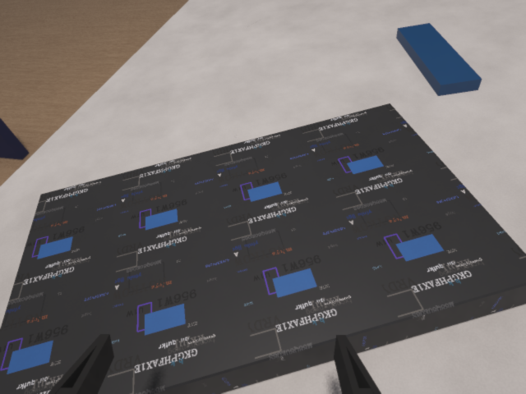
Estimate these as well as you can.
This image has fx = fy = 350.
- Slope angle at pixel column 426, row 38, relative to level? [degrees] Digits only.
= 0
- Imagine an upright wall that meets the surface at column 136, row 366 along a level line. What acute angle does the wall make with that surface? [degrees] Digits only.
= 90
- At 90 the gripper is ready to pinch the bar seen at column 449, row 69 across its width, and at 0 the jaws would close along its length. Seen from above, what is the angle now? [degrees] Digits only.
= 87
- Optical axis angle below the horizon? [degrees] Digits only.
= 47
